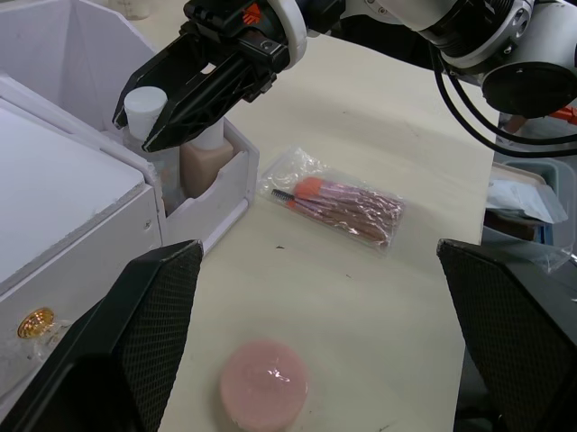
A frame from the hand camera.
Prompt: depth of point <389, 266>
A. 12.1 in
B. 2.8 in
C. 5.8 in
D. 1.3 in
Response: A

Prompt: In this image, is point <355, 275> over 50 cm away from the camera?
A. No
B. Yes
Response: A

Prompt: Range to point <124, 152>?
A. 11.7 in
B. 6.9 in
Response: B

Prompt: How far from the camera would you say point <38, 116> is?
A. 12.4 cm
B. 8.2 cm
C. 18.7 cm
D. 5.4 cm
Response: C

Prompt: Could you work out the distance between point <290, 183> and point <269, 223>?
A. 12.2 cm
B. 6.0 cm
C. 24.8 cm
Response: B

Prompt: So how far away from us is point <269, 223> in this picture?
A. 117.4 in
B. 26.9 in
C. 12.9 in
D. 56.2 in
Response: C

